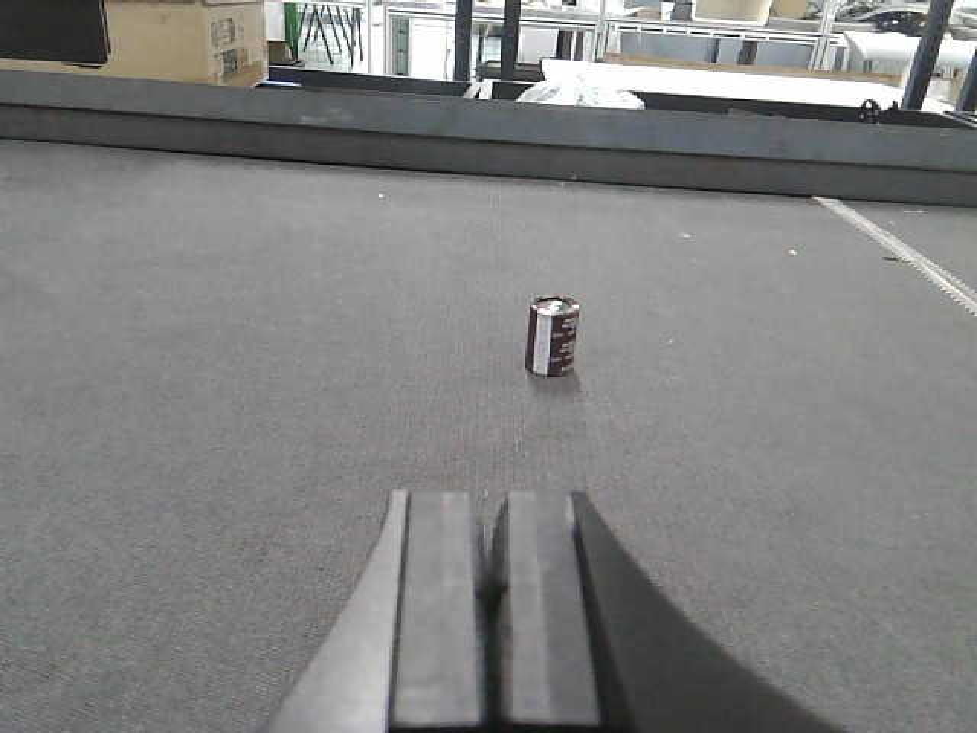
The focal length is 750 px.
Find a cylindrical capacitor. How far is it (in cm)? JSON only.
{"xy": [553, 335], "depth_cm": 44.8}
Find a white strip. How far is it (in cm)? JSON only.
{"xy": [902, 252], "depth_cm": 70.6}
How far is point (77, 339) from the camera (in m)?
0.463
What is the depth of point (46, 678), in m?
0.256
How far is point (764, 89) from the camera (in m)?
2.095
